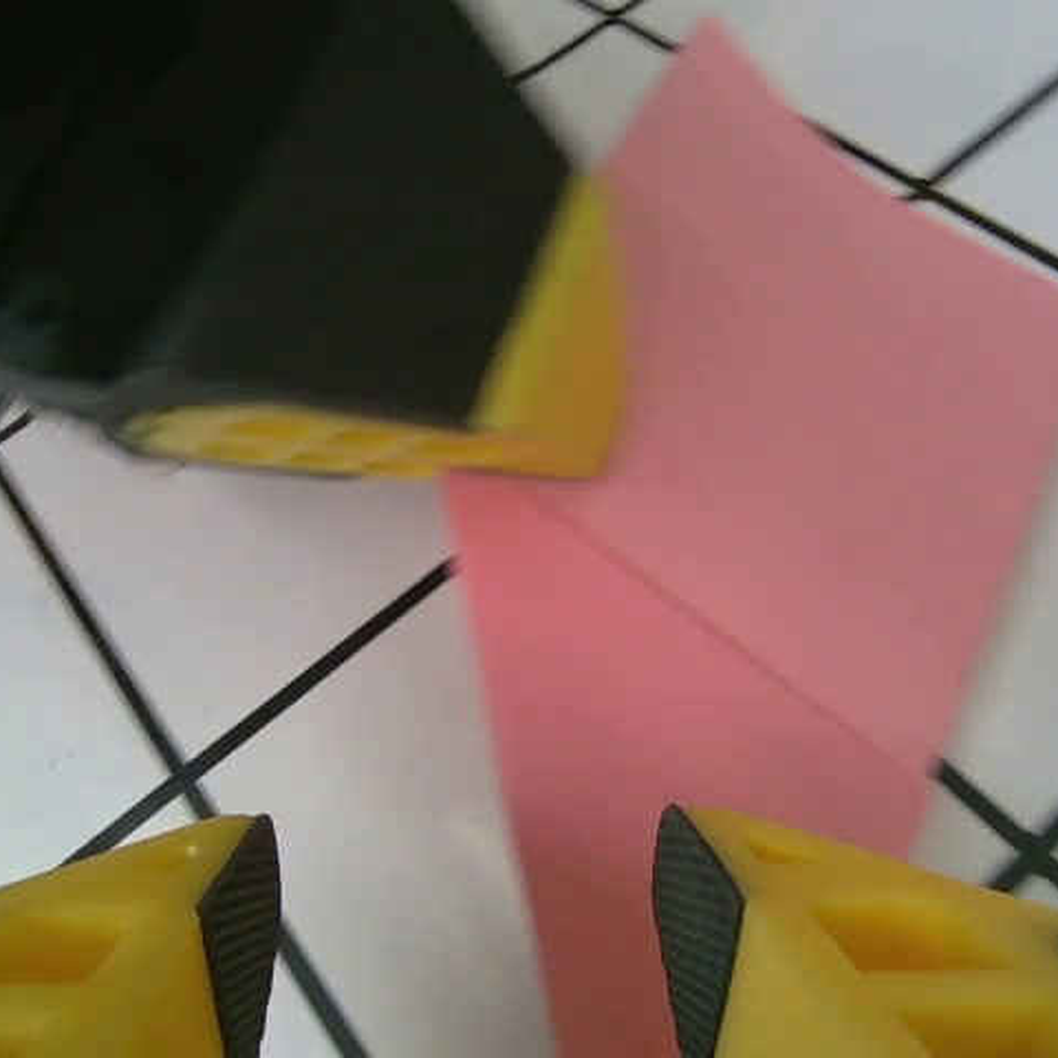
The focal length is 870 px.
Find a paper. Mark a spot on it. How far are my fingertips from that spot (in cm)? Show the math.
Where the fingertips would meet: at (468, 859), depth ≈ 9.3 cm
Paper: at (741, 622), depth ≈ 15.6 cm
Forward = object depth - fingertip depth = 15.6 - 9.3 = 6.3 cm
Right of the fingertips ≈ 5.0 cm
Down from the fingertips ≈ -1.9 cm
Straight-line distance = sqrt(forward^2 + right^2 + down^2) = sqrt(6.3^2 + 5.0^2 + (-1.9)^2) = 8.3 cm
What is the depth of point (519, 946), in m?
0.14
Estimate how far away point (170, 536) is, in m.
0.18
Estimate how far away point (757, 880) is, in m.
0.07
